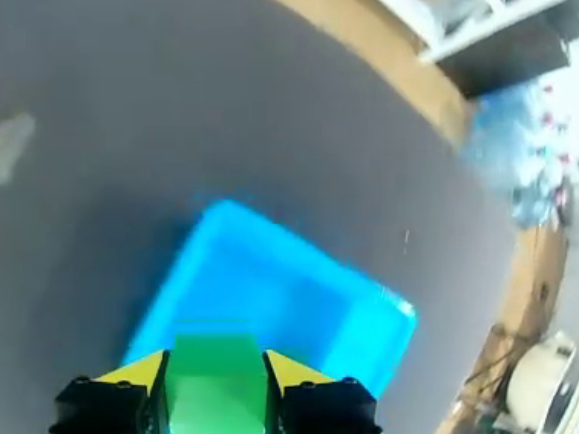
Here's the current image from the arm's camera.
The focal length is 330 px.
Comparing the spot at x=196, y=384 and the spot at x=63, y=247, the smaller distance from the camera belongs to the spot at x=196, y=384.
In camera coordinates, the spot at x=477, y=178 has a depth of 0.34 metres.
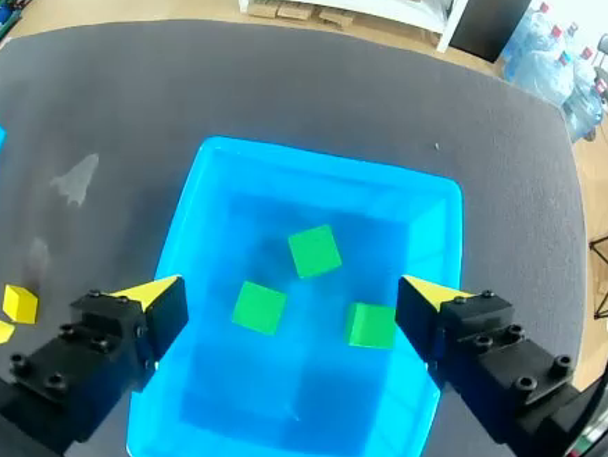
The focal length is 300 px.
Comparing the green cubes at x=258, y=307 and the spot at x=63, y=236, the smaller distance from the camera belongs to the green cubes at x=258, y=307.
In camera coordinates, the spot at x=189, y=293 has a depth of 0.19 metres.
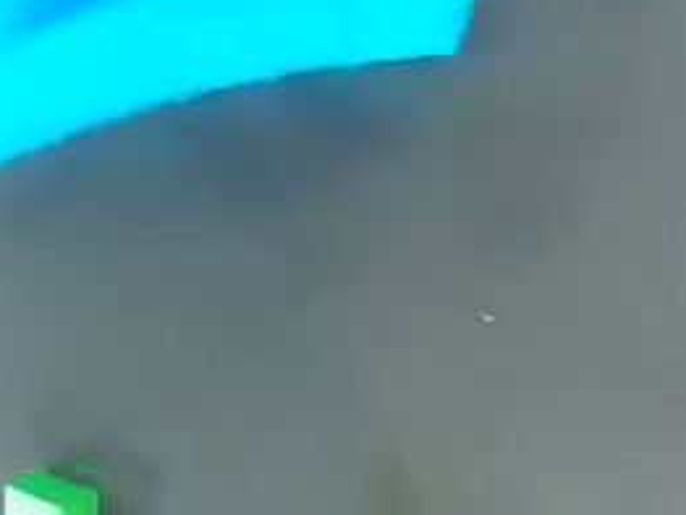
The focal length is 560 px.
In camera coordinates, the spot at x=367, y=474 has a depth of 0.18 metres.
